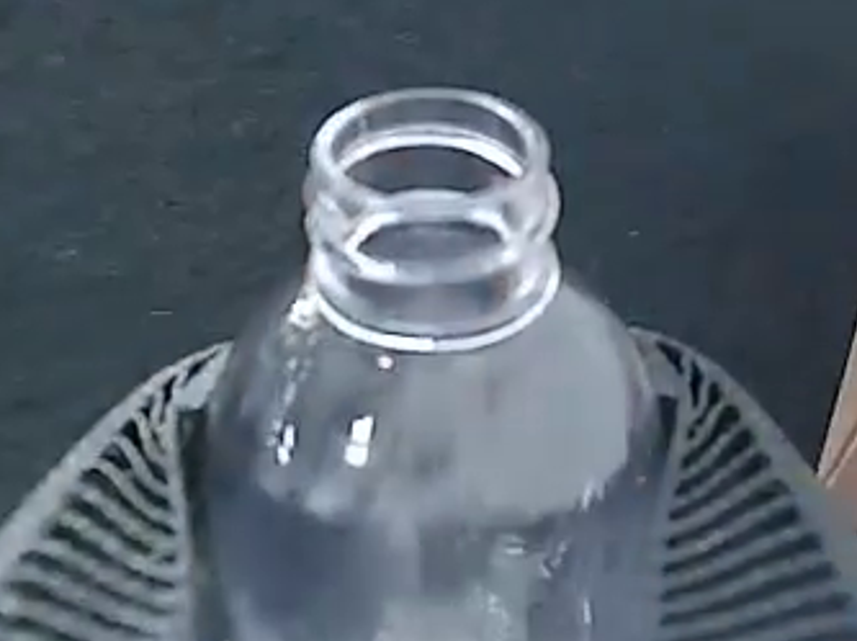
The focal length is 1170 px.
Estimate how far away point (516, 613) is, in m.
0.112
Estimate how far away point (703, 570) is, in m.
0.098
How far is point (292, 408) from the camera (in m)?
0.109
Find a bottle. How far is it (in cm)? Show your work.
Pixel: (436, 456)
Opposite edges: (209, 444), (660, 444)
Size in pixels = 660 - 209 = 451 px
Actual size ≈ 4.3 cm
Distance = focal length · actual size / size in pixels = 1170 · 4.3 / 451 = 11.2 cm
